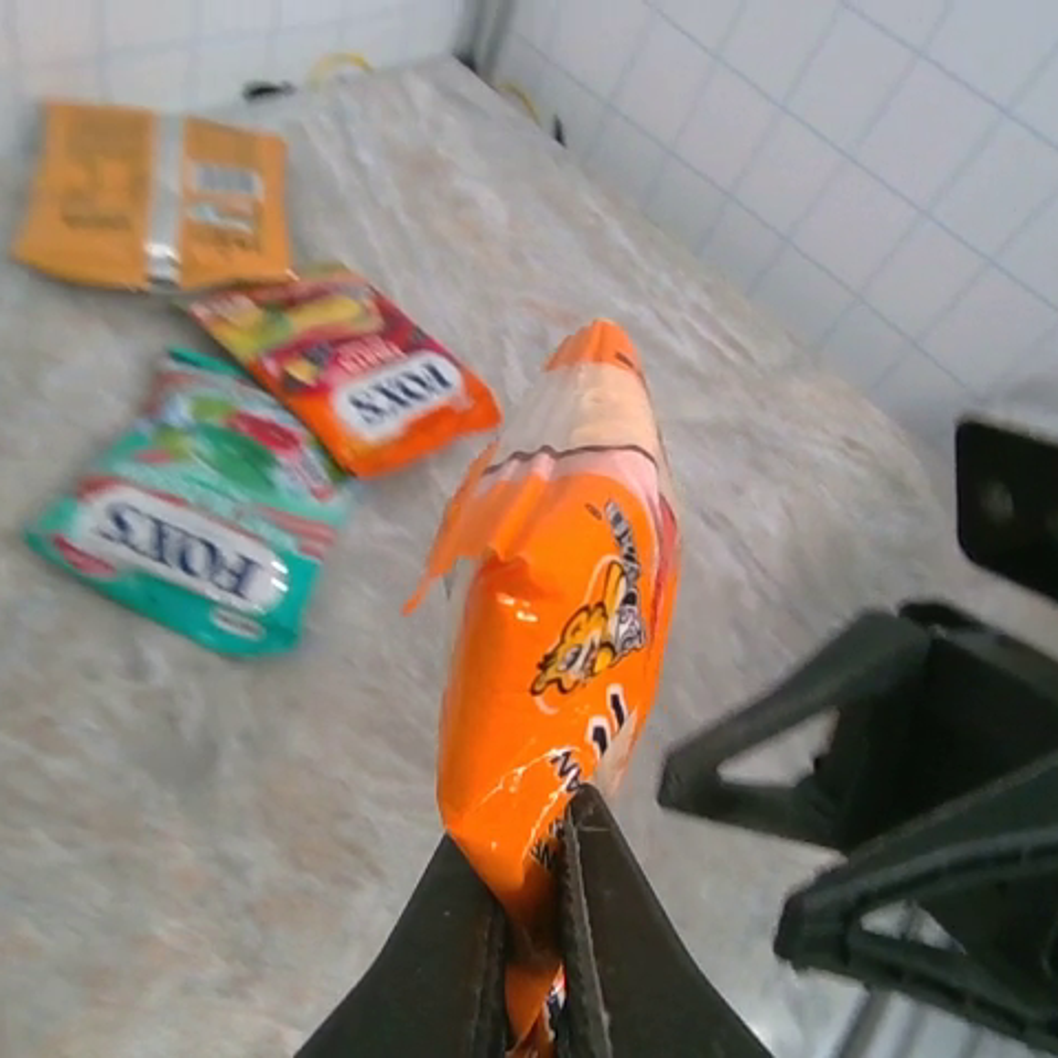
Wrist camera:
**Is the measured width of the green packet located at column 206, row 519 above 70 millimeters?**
Yes.

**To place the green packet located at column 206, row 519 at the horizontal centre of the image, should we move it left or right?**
Right.

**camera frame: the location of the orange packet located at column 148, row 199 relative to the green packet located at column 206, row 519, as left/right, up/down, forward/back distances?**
77 millimeters to the left, 200 millimeters up, 110 millimeters forward.

